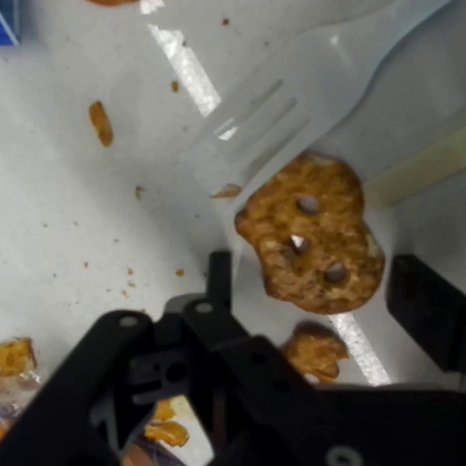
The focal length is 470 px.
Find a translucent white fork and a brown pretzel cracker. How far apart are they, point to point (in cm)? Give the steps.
Translucent white fork: pixel (301, 92), depth: about 14.0 cm
Brown pretzel cracker: pixel (321, 266), depth: about 16.0 cm
Difference in the image plane: about 5.3 cm
Depth difference = 16.0 - 14.0 = 2.0 cm
Total distance = sqrt(difference in the image plane^2 + depth difference^2) = sqrt(5.3^2 + 2.0^2) = 5.7 cm
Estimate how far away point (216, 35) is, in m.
0.137
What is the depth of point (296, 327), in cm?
17.5
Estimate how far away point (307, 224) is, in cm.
15.5
